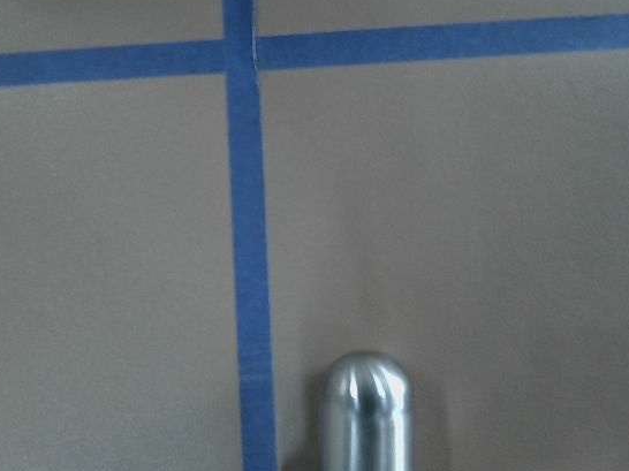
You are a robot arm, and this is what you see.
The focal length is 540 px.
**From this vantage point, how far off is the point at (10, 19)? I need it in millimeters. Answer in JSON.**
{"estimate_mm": 173}

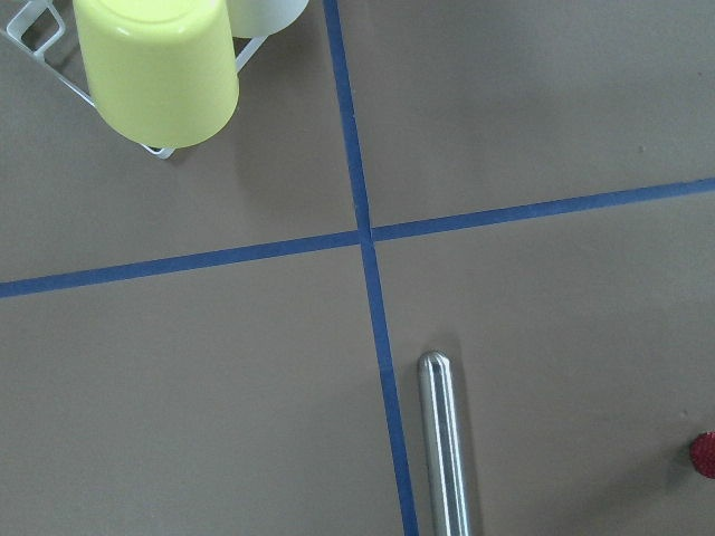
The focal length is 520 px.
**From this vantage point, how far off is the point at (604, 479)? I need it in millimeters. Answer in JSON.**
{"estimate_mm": 361}

